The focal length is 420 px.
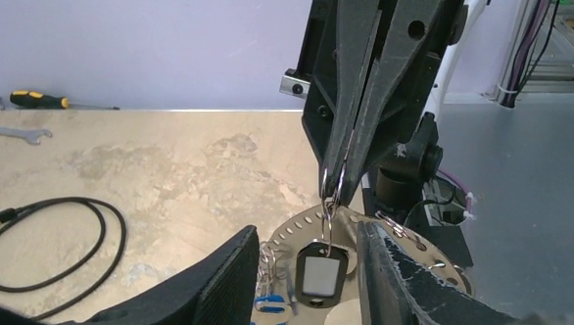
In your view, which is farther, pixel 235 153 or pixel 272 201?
pixel 235 153

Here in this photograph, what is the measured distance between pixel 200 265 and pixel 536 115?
796 millimetres

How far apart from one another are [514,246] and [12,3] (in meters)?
0.856

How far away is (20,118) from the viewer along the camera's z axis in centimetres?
78.4

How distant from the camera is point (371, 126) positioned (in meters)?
0.160

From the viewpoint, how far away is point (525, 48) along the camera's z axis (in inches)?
27.21

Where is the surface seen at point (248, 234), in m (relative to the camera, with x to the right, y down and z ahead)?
(-0.011, 0.022, 0.131)

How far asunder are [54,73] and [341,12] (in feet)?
2.594

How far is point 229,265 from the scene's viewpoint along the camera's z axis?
0.103 metres

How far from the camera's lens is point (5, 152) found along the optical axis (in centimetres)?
71.2

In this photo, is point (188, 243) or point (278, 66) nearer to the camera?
point (188, 243)

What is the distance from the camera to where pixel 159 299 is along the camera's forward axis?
0.085 m

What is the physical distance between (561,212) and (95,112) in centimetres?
78.1

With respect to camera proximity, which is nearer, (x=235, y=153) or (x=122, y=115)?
(x=235, y=153)

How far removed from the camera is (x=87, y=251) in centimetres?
54.9

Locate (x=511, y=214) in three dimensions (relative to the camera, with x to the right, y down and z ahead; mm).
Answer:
(310, 72, 548)

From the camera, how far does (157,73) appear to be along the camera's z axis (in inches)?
31.73

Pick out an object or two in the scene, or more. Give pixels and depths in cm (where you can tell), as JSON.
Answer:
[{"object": "dark tag", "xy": [317, 276], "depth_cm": 15.4}, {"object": "blue-headed keys", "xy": [271, 301]}]
